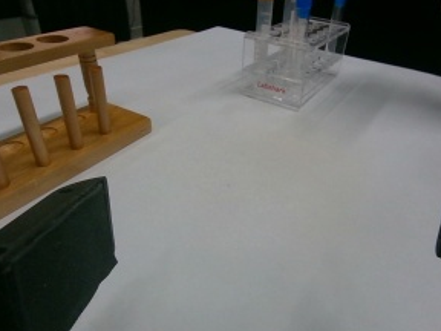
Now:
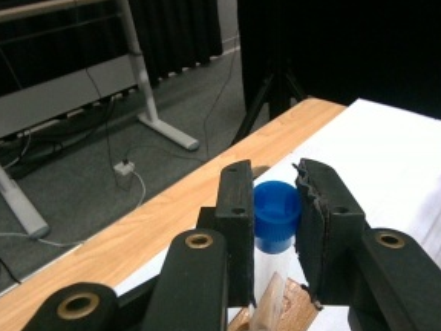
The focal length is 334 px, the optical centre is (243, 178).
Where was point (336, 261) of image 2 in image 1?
on the gripper
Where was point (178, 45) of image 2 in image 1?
[82, 23]
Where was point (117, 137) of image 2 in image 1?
hidden
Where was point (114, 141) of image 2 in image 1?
hidden
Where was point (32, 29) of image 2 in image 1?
out of view
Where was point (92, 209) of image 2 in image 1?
out of view
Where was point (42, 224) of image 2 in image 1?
out of view
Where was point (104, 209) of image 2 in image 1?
out of view
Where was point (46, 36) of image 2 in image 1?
out of view
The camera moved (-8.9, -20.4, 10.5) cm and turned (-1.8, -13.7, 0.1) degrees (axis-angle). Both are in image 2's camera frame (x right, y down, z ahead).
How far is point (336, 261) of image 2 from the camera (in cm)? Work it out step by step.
Same point in image 1: it moves with the camera, so can't triangulate
Depth ~ 7.7 cm
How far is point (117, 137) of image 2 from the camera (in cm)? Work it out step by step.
Same point in image 1: hidden, so can't triangulate
Depth ~ 178.0 cm
